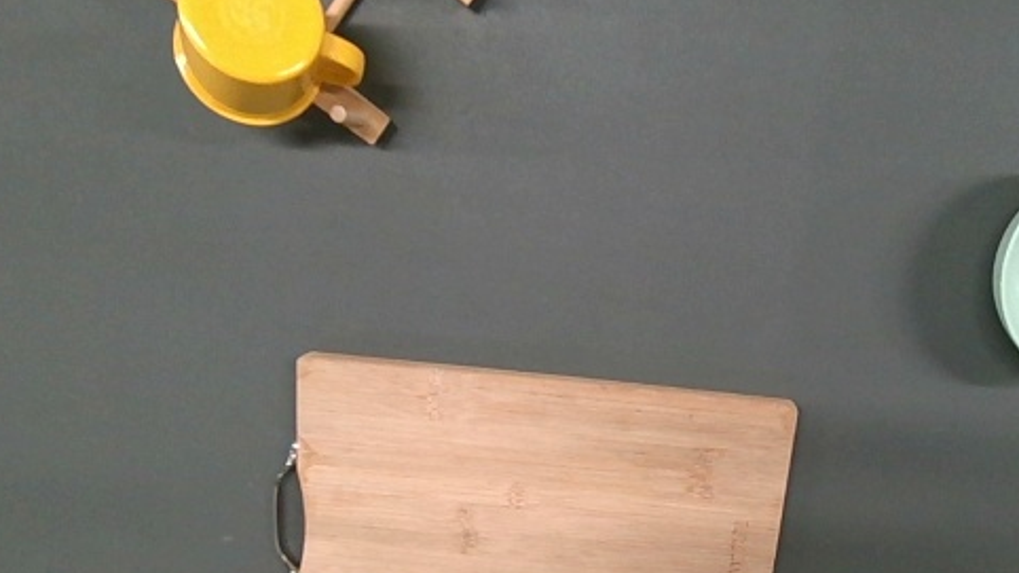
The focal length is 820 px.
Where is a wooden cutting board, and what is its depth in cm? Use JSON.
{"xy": [521, 533], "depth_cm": 56.9}
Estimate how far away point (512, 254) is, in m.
0.53
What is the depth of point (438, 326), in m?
0.55
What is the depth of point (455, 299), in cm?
54.0
